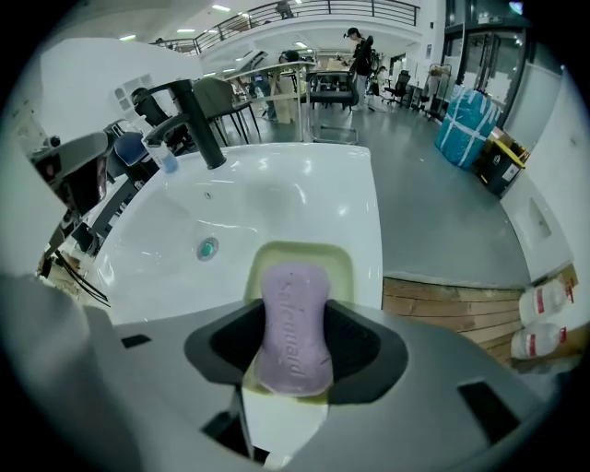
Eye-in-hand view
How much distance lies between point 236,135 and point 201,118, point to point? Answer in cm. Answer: 204.7 centimeters.
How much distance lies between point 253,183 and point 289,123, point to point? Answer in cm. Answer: 212.3 centimeters.
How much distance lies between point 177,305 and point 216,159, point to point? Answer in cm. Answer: 29.7 centimeters.
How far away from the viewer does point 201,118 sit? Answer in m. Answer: 0.179 meters.
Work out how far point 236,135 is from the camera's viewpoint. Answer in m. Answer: 1.699 meters.
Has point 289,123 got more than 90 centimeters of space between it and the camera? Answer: Yes.
